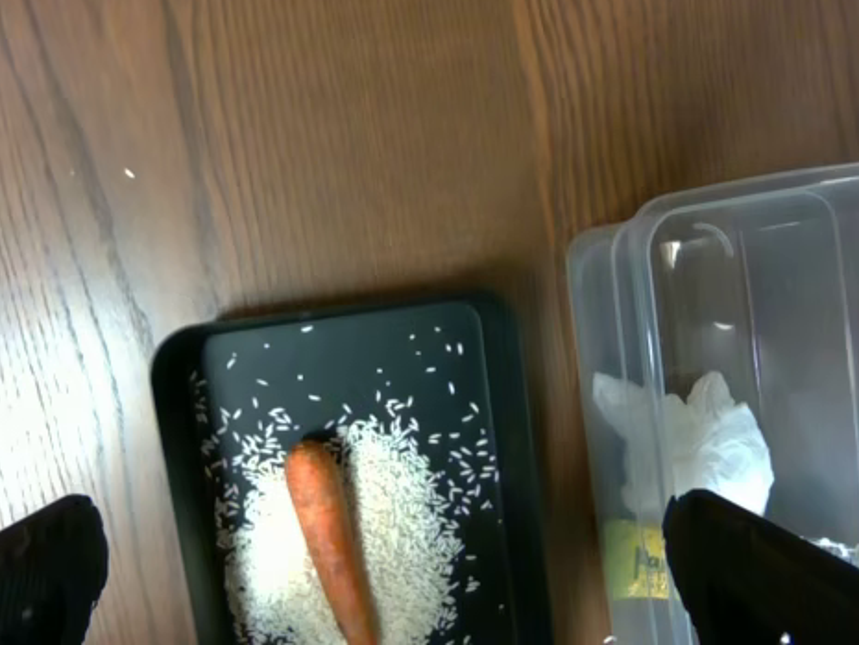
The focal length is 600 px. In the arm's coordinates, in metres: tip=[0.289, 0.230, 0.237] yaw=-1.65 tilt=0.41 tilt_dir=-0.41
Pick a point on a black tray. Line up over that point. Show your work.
Black tray: at (313, 352)
Going straight down, the gripper lands at: (318, 343)
Gap right in the image: about -0.003 m
Gap up in the image: about -0.005 m
Image right, in the arm's axes = (cos(yaw), sin(yaw)) = (cos(-1.65), sin(-1.65)) = (-0.079, -0.997)
Image up, in the arm's axes = (-sin(yaw), cos(yaw)) = (0.997, -0.079)
Move = gap right * image right + gap up * image up = -0.003 * (-0.079, -0.997) + (-0.005) * (0.997, -0.079) = (-0.005, 0.003) m
New position = tip + move = (0.289, 0.230) + (-0.005, 0.003) = (0.284, 0.233) m
Length of the move = sqrt((-0.005)^2 + 0.003^2) = 0.006 m
Lined up already (within 0.02 m)? 0.006 < 0.02, so yes
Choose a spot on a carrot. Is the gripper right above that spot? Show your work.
Carrot: at (313, 475)
Going straight down, the gripper lands at: (318, 343)
Gap right in the image: about -0.003 m
Gap up in the image: about -0.068 m
Image right, in the arm's axes = (cos(yaw), sin(yaw)) = (cos(-1.65), sin(-1.65)) = (-0.079, -0.997)
Image up, in the arm's axes = (-sin(yaw), cos(yaw)) = (0.997, -0.079)
Move = gap right * image right + gap up * image up = -0.003 * (-0.079, -0.997) + (-0.068) * (0.997, -0.079) = (-0.068, 0.008) m
New position = tip + move = (0.289, 0.230) + (-0.068, 0.008) = (0.221, 0.238) m
Length of the move = sqrt((-0.068)^2 + 0.008^2) = 0.068 m
Lined up (within 0.02 m)? 0.068 >= 0.02, so no
